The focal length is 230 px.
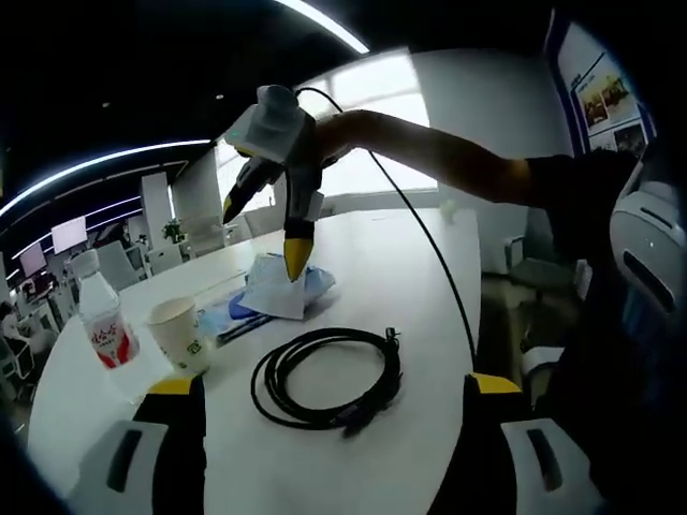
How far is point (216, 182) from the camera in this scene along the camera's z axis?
413.0 centimetres

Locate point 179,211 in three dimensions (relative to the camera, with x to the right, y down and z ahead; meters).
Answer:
(-4.684, -1.719, 5.221)

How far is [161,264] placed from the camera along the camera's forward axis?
95.75 inches

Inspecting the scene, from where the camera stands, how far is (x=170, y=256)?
256.2 cm

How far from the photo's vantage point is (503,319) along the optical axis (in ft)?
4.37

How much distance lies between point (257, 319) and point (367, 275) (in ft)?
0.76

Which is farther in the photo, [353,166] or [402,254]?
[353,166]

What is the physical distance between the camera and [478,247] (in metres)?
0.53

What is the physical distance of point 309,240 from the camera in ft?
0.76

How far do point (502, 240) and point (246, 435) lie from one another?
2.39 m

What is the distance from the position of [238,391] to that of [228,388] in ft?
0.05

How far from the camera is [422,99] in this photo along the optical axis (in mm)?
1745

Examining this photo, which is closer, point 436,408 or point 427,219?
point 436,408

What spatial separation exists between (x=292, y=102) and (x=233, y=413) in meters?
0.29

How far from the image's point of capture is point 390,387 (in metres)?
0.17

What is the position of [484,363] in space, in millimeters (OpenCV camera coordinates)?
(826, 529, 1027)

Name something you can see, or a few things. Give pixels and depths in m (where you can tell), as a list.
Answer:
- pack (274, 292): 0.340 m
- cable (389, 370)
- cup (179, 333): 0.187 m
- dark pen (242, 327): 0.299 m

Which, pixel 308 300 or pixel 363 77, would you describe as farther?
pixel 363 77
